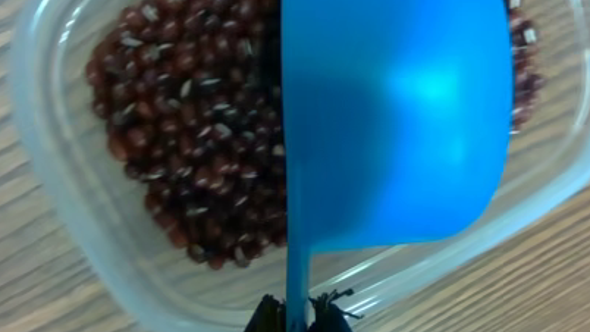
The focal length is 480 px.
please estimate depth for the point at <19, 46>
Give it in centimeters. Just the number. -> 16.9
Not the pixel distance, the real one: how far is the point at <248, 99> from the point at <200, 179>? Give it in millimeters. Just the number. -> 29
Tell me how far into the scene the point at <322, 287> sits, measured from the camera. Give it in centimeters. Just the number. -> 21.0
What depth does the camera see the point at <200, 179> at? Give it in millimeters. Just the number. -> 145
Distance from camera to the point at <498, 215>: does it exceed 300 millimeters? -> No
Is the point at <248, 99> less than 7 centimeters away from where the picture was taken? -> No
